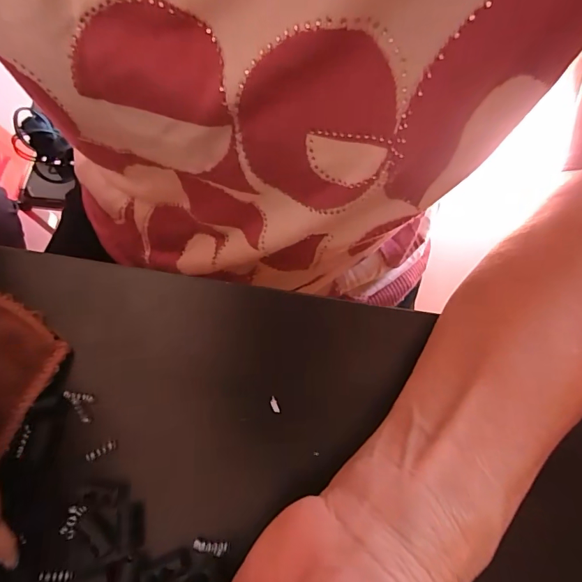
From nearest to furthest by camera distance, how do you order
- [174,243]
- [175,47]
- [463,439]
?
1. [463,439]
2. [175,47]
3. [174,243]

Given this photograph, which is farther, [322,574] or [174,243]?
[174,243]

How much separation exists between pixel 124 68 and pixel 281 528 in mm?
198

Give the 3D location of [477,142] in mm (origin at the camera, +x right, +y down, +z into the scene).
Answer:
(85, -68, 191)

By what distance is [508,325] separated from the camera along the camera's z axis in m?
0.170

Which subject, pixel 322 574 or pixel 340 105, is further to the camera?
pixel 340 105

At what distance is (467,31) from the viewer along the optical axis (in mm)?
148

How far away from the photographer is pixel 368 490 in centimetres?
14.6

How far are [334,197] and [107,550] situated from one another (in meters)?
0.192

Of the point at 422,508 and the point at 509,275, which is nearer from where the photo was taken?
the point at 422,508

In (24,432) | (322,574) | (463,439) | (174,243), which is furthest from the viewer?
(174,243)

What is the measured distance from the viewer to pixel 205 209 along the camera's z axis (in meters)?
0.272

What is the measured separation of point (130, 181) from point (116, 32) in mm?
126

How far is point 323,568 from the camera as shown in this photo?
0.128 metres

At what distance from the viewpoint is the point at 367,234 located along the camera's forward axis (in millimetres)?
257

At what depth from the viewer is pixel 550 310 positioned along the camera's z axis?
0.168 meters

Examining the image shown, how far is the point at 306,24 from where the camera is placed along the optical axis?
0.490 feet

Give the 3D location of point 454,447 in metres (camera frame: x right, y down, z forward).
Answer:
(0.058, 0.055, 0.148)

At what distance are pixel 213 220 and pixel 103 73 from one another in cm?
11.3

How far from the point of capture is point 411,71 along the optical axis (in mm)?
162

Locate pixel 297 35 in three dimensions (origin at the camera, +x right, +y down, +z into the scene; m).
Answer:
(0.002, -0.093, 0.153)

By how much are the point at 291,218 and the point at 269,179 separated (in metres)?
0.035

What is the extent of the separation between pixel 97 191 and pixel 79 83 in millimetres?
168
